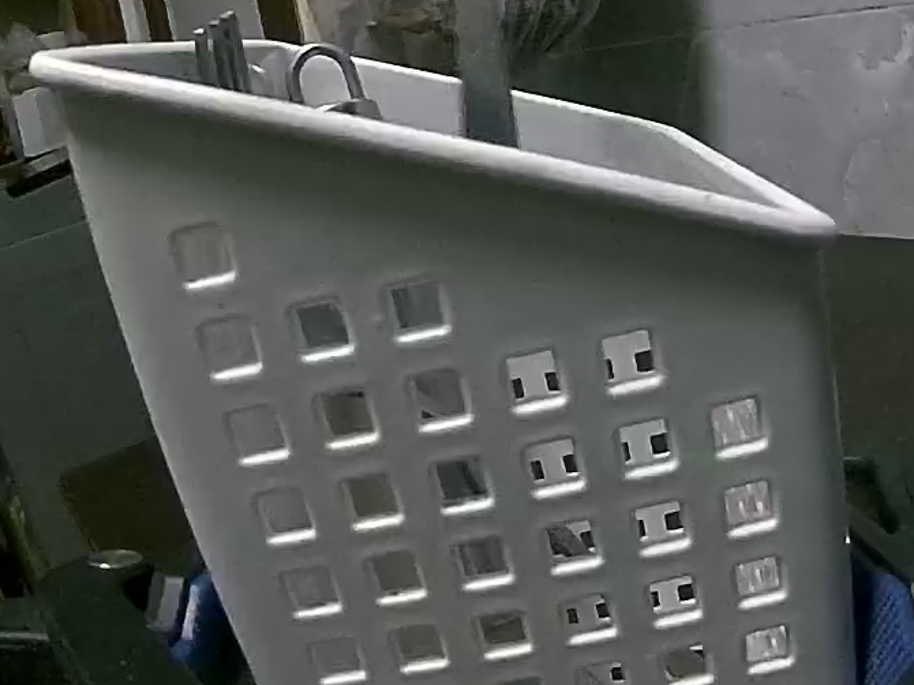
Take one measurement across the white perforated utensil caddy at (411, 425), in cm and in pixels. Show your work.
Real size ≈ 7.1 cm
Edges: (157, 430), (833, 417)
Size in the image = √((833 − 157)² + (430 − 417)²) = 676 px
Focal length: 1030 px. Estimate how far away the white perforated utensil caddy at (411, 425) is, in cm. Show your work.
Distance = focal length × real size / size in the image = 1030 × 7.1 / 676 = 10.8 cm
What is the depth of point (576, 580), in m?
0.107
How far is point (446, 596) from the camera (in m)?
0.106
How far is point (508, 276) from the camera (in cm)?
9.8
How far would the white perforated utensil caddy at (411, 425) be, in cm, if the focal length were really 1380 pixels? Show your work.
Distance = focal length × real size / size in the image = 1380 × 7.1 / 676 = 14.5 cm
